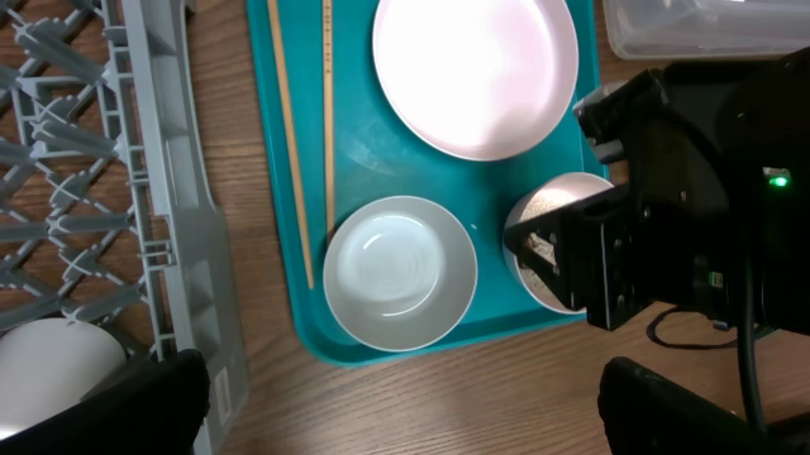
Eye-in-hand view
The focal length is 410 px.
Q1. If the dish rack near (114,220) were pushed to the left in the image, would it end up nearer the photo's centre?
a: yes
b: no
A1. b

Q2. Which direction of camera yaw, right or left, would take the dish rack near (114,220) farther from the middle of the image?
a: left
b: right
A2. b

